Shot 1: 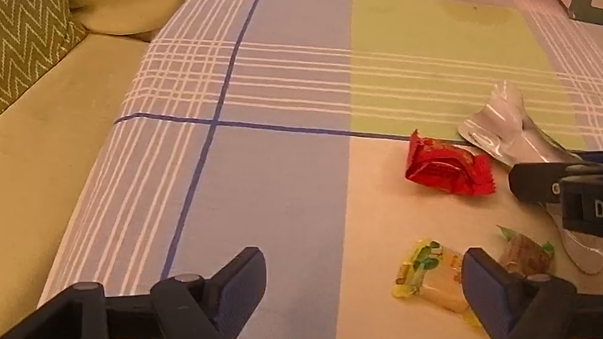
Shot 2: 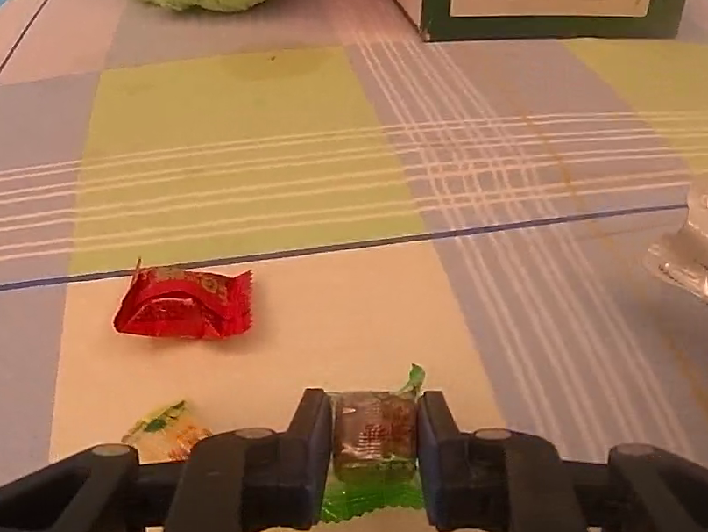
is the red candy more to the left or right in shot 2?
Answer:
left
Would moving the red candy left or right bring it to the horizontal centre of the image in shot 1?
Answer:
left
